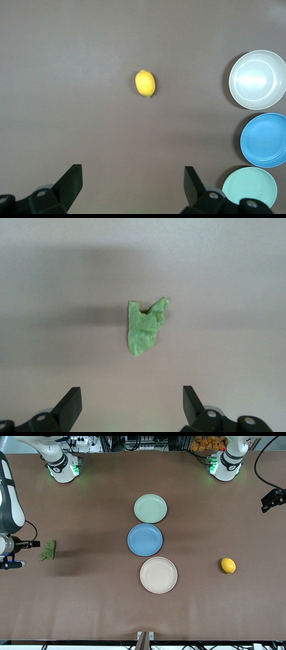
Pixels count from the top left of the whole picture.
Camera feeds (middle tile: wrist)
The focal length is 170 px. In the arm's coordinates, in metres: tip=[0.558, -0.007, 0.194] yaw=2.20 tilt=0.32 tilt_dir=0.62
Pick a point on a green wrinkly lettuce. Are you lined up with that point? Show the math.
Green wrinkly lettuce: pixel (144, 329)
Spot straight below the gripper: (137, 317)
Offset right in the image ≈ 0.014 m
Offset up in the image ≈ -0.027 m
Image right, in the arm's axes = (cos(yaw), sin(yaw)) = (cos(2.20), sin(2.20)) = (-0.589, 0.808)
Image up, in the arm's axes = (-sin(yaw), cos(yaw)) = (-0.808, -0.589)
Move = offset right × image right + offset up × image up = 0.014 × (-0.589, 0.808) + (-0.027) × (-0.808, -0.589) = (0.014, 0.027) m
New position = tip + move = (0.558, -0.007) + (0.014, 0.027) = (0.572, 0.020) m
Distance to move = √(0.014² + 0.027²) = 0.030 m
Lined up (within 0.02 m)? 0.030 ≥ 0.02, so no
